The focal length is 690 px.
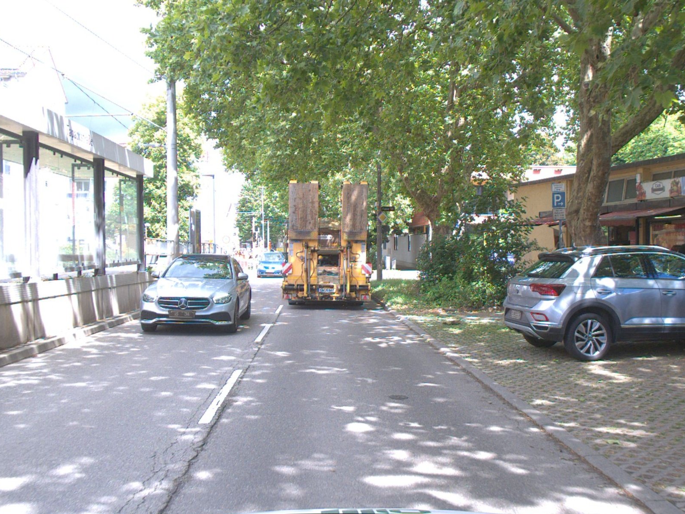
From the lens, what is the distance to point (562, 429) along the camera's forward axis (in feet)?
20.4

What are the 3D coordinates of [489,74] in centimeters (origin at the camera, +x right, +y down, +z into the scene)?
(181, -214, 851)

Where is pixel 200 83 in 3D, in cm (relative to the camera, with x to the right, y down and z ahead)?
(-229, -265, 1108)

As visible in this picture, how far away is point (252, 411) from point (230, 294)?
694 cm

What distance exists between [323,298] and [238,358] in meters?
8.81

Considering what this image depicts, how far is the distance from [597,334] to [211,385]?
214 inches

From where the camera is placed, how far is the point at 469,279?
784 inches

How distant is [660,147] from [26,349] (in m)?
75.5

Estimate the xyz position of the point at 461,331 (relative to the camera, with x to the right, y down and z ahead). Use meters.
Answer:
(2.42, 1.44, 14.05)

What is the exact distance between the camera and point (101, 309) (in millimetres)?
14503

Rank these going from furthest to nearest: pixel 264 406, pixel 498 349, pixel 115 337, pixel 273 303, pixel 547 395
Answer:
pixel 273 303, pixel 115 337, pixel 498 349, pixel 547 395, pixel 264 406

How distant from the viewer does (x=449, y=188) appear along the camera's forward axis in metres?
21.6

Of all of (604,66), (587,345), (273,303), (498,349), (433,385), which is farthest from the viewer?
(273,303)

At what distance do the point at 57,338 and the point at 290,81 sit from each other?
18.7 feet

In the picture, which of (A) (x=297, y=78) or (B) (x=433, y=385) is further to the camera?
(A) (x=297, y=78)

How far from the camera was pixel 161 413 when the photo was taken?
22.4 feet

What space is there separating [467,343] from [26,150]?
8006mm

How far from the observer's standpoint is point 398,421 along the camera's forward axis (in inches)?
262

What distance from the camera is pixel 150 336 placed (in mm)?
13141

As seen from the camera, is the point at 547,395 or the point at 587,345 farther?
the point at 587,345

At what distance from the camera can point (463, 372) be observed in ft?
31.0

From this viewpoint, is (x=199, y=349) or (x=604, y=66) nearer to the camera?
(x=604, y=66)

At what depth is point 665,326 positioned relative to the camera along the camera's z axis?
32.9 feet
